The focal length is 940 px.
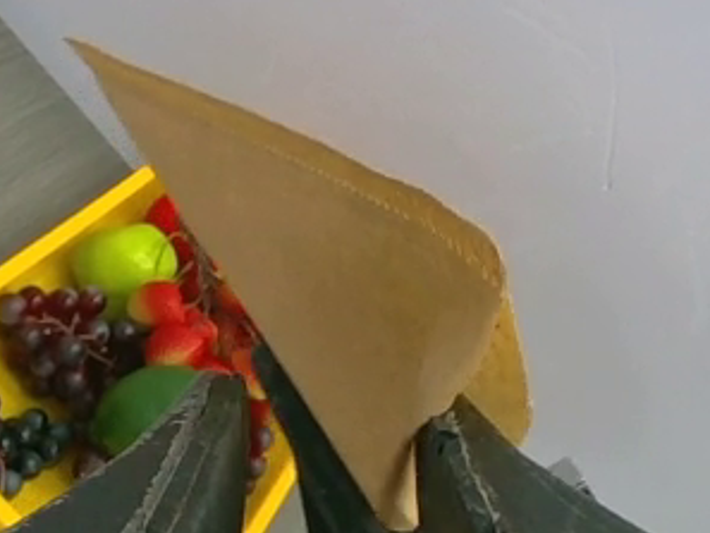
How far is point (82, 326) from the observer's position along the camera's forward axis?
2.061ft

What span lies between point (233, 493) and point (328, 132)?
691 millimetres

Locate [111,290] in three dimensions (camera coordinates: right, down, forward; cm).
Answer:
(-17.2, 1.7, 66.0)

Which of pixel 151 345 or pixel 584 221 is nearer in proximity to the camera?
pixel 151 345

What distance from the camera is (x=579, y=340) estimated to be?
813mm

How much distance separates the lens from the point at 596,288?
31.03 inches

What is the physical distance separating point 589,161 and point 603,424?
0.811ft

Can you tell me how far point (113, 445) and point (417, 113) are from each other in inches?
14.34

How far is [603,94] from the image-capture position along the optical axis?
2.361ft

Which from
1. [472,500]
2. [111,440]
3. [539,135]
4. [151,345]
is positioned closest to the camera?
[472,500]

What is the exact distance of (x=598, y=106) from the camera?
0.72 meters

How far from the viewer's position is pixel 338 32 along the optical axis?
0.76 meters

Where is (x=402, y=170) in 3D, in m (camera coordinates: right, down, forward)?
(0.040, -0.081, 0.797)

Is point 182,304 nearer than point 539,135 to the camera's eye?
Yes

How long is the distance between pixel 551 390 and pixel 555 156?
22.0 centimetres

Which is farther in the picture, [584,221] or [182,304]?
[584,221]

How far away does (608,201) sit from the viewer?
75.4 cm

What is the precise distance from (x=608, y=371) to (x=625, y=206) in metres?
0.15

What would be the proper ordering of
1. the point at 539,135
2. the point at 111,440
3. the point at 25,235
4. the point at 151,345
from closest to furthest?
the point at 111,440 → the point at 151,345 → the point at 25,235 → the point at 539,135

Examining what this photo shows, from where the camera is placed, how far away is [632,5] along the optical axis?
0.69 m

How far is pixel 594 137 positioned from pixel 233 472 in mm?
656

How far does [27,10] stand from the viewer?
33.03 inches

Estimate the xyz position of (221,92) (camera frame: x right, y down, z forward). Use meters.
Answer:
(-0.116, -0.151, 0.817)
